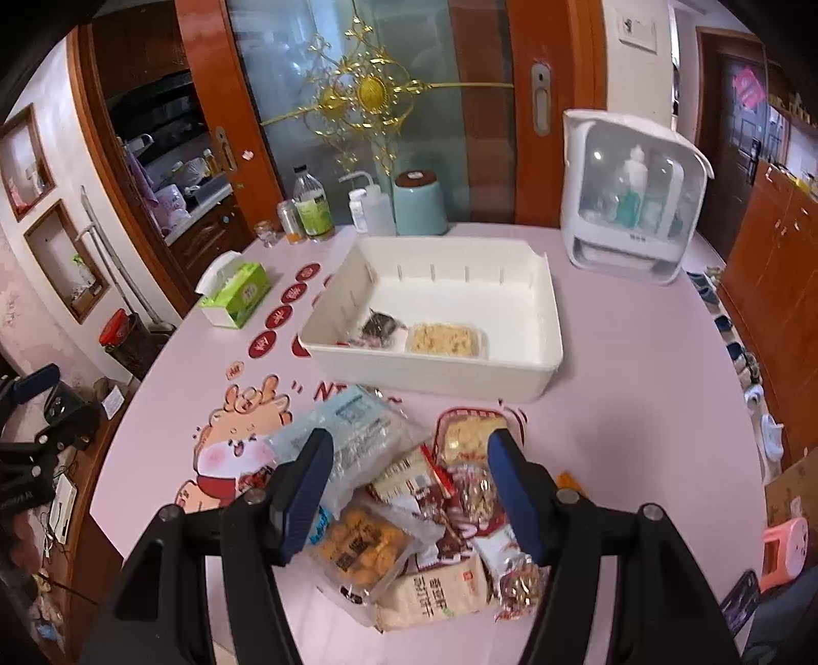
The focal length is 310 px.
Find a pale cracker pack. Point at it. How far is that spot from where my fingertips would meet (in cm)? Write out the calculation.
Where the fingertips would meet: at (412, 438), depth ≈ 12.9 cm
Pale cracker pack: at (448, 339), depth ≈ 41.3 cm
Ahead = object depth − fingertip depth = 41.3 − 12.9 = 28.4 cm
Right of the fingertips ≈ 4.9 cm
Down from the fingertips ≈ -5.4 cm
Straight-line distance = √(ahead² + right² + down²) = √(28.4² + 4.9² + (-5.4)²) = 29.3 cm
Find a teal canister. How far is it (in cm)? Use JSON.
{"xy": [419, 202], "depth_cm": 57.0}
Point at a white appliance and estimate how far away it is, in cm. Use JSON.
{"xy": [632, 197], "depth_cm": 38.7}
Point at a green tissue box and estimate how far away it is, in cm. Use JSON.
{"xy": [235, 294], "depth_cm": 52.1}
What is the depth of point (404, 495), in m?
0.303
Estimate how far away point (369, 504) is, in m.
0.295
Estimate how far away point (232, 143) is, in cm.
60.7
